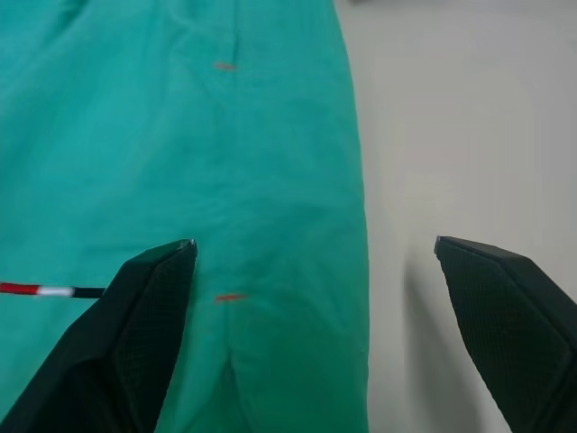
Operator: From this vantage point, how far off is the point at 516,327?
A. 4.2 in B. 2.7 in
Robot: B
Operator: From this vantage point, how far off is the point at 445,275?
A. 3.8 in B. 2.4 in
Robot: A
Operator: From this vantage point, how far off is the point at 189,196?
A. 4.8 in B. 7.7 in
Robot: A
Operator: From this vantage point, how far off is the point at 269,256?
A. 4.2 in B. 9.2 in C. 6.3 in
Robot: A
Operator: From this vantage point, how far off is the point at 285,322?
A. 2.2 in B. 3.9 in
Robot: B
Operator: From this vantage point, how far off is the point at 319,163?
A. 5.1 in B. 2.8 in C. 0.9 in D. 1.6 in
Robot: A
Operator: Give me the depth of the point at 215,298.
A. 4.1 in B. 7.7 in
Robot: A
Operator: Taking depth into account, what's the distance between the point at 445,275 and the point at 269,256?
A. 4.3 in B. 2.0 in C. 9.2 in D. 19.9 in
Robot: B
